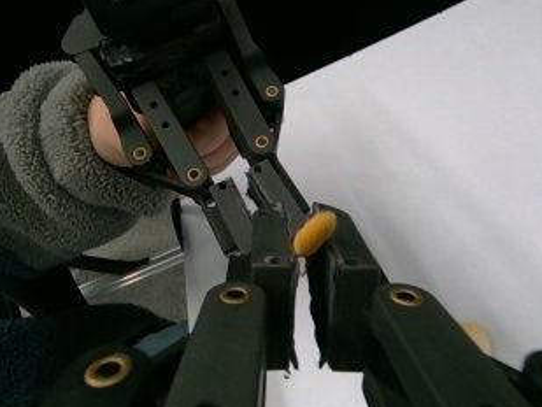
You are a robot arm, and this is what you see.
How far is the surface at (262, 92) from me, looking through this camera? 0.156 metres
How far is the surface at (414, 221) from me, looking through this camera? 0.276 metres
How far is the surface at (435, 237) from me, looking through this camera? 0.261 metres
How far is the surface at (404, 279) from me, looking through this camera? 0.248 metres
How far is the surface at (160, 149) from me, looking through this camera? 0.162 metres
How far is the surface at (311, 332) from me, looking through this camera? 0.245 metres
